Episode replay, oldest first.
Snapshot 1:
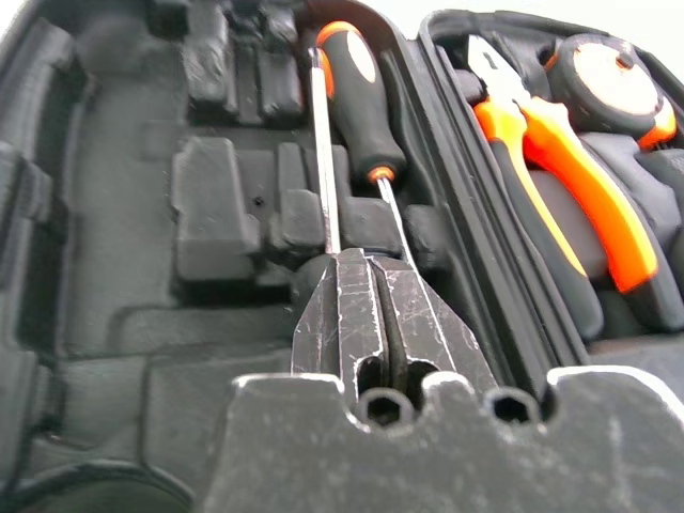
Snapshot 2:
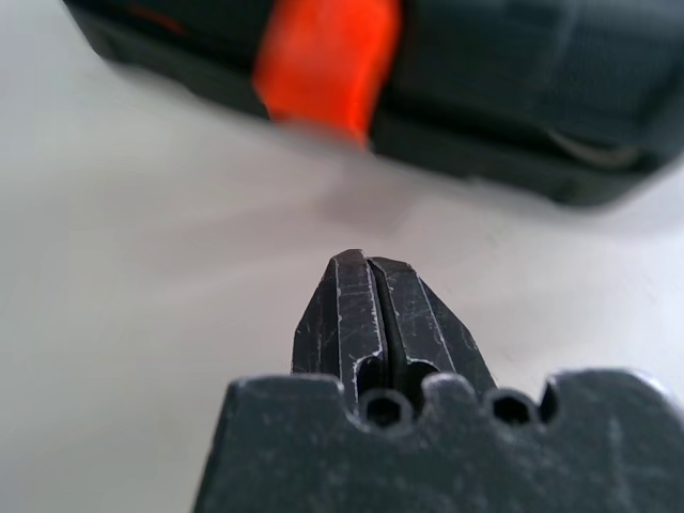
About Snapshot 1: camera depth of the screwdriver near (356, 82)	16.9 centimetres
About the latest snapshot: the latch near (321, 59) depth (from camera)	10.9 centimetres
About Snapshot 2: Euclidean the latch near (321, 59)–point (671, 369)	14.8 centimetres
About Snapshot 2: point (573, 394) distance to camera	5.3 centimetres
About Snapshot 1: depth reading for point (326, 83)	17.1 centimetres
